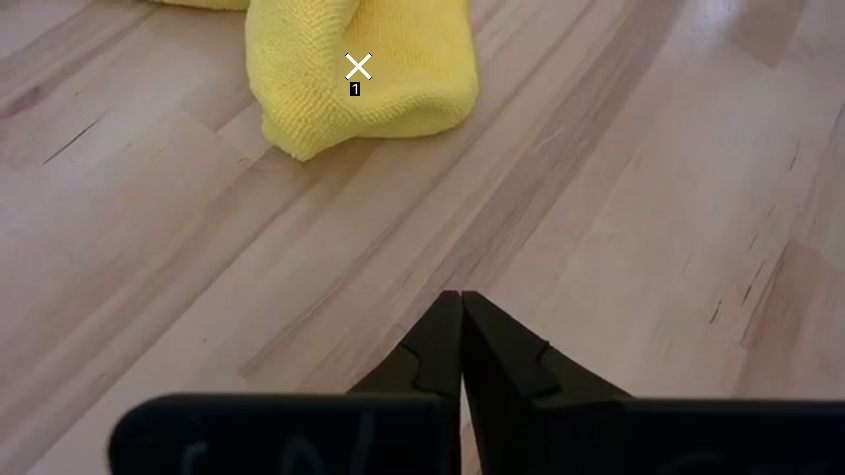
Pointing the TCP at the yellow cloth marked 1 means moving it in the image up.
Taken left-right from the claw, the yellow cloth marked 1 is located 4 centimeters to the left.
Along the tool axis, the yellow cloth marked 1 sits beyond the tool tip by 10 centimeters.
